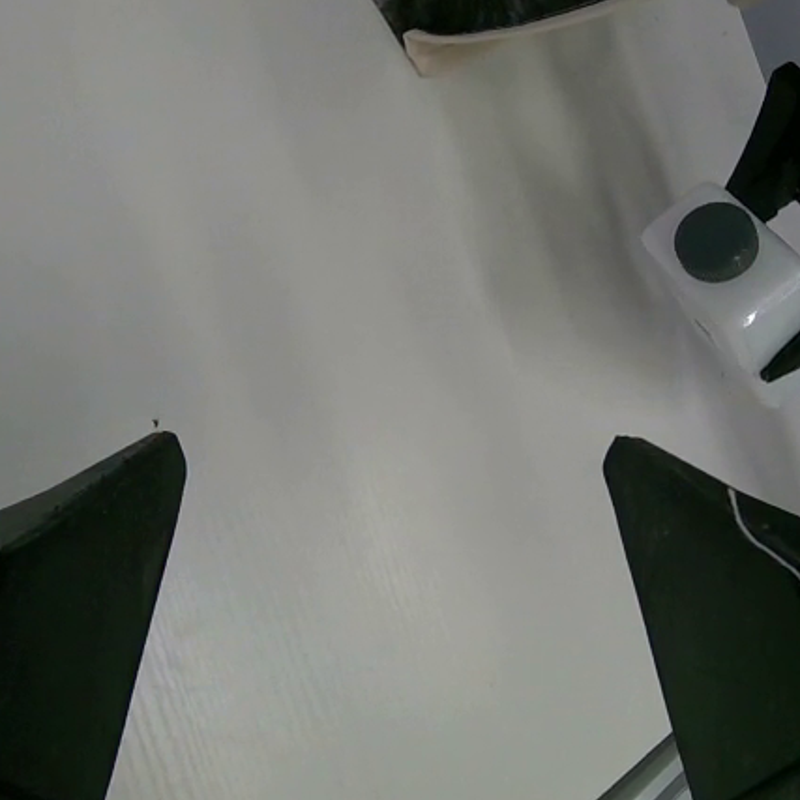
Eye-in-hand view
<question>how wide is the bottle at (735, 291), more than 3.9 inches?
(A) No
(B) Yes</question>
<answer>A</answer>
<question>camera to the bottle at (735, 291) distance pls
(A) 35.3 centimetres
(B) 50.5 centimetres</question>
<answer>A</answer>
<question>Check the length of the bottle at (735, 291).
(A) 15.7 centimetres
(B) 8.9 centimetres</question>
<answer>B</answer>
